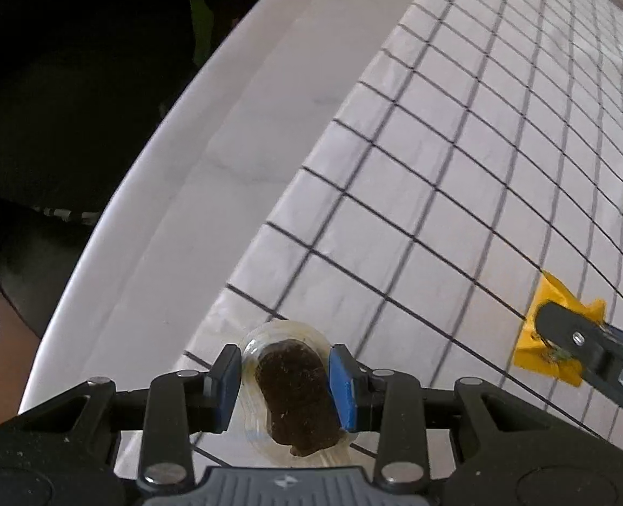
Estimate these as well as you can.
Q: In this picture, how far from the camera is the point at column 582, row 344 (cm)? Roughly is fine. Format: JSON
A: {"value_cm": 15}
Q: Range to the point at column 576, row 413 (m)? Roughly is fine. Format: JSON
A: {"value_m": 0.23}
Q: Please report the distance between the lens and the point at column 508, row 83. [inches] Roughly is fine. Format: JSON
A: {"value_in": 11}
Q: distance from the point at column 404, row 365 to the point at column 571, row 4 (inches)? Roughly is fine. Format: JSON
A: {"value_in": 21}
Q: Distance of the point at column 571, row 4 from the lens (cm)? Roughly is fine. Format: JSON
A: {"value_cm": 38}
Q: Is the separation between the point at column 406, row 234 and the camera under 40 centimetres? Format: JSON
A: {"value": true}
